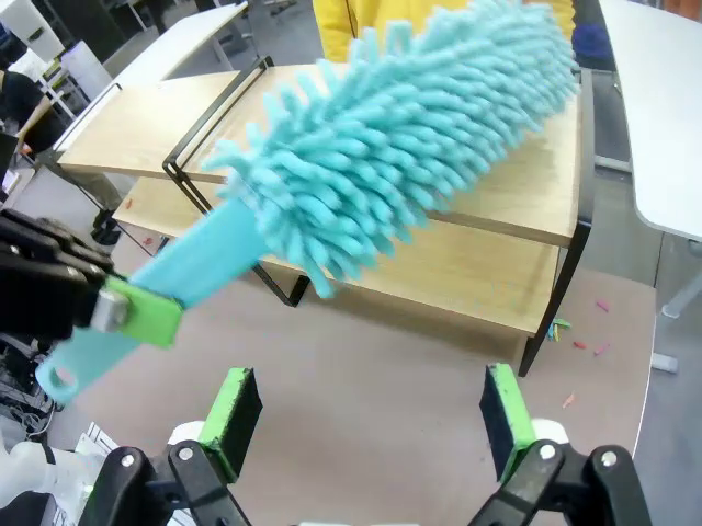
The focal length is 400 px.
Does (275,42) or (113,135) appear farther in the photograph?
(275,42)

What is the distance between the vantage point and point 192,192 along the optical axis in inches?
16.72

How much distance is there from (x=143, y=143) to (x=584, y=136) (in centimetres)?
51.3

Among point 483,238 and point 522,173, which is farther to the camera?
point 483,238

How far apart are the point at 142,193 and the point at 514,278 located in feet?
2.350

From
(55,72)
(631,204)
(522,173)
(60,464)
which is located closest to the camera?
(522,173)

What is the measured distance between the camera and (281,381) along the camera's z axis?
2.174ft

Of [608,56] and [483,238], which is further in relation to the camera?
[608,56]

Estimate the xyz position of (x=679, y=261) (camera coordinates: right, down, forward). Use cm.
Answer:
(128.4, -5.2, 115.1)

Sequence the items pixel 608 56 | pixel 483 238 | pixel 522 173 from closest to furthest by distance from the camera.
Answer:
pixel 522 173 → pixel 483 238 → pixel 608 56

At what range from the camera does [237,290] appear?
82.3cm

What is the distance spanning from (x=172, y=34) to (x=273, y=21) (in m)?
1.641

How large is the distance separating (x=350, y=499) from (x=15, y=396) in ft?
6.868

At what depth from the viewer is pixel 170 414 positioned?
714 mm

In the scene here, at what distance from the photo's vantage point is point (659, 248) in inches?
47.86

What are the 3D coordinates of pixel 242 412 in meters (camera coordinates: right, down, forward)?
(-0.034, 0.046, 0.125)

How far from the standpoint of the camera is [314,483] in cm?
54.1

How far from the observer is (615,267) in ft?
4.140

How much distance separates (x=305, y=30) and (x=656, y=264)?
275.9 centimetres

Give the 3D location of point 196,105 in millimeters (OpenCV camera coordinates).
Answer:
(-198, -227, 480)

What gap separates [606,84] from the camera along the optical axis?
66.75 inches

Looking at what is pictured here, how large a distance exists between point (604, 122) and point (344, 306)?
5.720ft

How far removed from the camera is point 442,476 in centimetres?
48.1
